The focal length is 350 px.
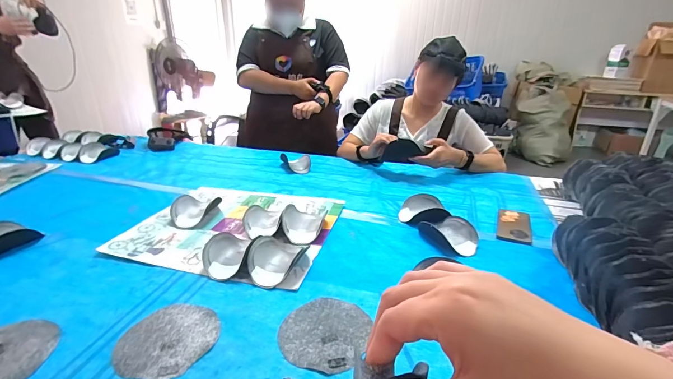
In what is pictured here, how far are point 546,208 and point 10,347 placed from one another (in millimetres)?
1183

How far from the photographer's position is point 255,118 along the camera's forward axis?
5.376 feet

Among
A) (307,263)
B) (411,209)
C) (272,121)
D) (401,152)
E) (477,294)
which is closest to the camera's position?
(477,294)

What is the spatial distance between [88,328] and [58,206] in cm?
60.9

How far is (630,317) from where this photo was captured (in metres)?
0.486

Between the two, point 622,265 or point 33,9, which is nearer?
point 622,265

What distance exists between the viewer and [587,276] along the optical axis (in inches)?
24.26

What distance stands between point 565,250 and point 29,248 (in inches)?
46.24

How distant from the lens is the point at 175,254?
76.1 centimetres

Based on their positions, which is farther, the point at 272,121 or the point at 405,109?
the point at 272,121

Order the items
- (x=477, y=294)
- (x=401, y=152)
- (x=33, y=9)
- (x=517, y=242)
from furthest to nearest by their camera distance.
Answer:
(x=33, y=9) > (x=401, y=152) > (x=517, y=242) > (x=477, y=294)

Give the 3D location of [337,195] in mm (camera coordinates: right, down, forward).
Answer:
(3, 18, 1056)

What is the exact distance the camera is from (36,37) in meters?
2.048

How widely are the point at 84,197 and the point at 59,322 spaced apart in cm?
57.5

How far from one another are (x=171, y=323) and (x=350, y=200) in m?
0.575

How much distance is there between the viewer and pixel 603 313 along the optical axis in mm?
552

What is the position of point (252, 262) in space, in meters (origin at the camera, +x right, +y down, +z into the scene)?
(-0.163, 0.142, 0.686)

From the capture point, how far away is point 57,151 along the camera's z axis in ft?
4.660

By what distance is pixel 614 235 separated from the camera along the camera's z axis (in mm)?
595

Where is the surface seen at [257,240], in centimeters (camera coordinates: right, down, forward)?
(-16.2, 10.4, 71.8)

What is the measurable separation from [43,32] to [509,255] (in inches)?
104.88

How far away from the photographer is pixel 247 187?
3.622 feet

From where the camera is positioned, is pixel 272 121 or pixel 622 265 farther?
pixel 272 121
